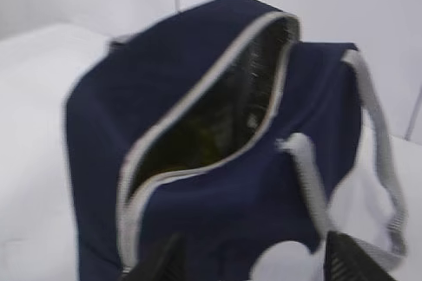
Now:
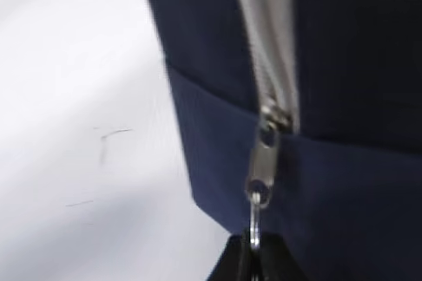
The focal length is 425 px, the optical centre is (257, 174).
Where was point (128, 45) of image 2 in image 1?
[24, 166]
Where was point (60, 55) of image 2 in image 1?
out of view
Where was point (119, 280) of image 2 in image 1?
out of view
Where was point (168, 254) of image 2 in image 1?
out of view
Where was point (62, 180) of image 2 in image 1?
out of view
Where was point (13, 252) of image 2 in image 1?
out of view
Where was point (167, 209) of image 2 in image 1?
out of view
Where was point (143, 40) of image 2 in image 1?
[38, 163]
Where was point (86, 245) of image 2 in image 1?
out of view
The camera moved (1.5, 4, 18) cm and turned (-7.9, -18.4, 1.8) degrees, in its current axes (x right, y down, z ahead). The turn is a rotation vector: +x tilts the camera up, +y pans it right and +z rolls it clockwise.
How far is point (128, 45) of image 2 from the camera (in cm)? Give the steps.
Same point in image 1: (24, 166)
Lens distortion: small
With the camera's turn undone = (24, 166) rotated by (7.9, 18.4, -1.8) degrees = (177, 115)
Parallax in y = 115 - 45 = 70 px
Pixels from centre = 115 - 174 = -59 px
Depth = (focal length * move down - pixels from centre * move ahead) / parallax = (425 * 4 - (-59) * 18) / 70 = (1700 - (-1062)) / 70 = 2762 / 70 = 39.5 cm
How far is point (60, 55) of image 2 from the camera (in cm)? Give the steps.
Same point in image 1: out of view, so can't triangulate
Depth by eye ≈ 41.1 cm
